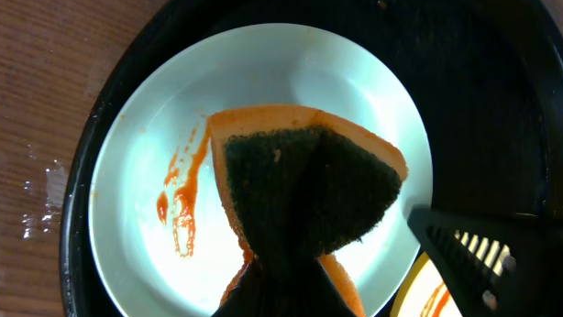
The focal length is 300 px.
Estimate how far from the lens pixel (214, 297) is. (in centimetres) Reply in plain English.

Close to 17.2 cm.

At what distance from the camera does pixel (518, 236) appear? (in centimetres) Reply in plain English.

Roughly 12.4 cm.

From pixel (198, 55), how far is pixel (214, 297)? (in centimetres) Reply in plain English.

That's roughly 13.4 cm.

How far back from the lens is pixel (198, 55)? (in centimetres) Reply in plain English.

Around 14.6 cm.

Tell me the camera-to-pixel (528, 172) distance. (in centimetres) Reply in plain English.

Approximately 23.9 cm.

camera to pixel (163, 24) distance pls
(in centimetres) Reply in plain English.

I'd say 14.4 cm.

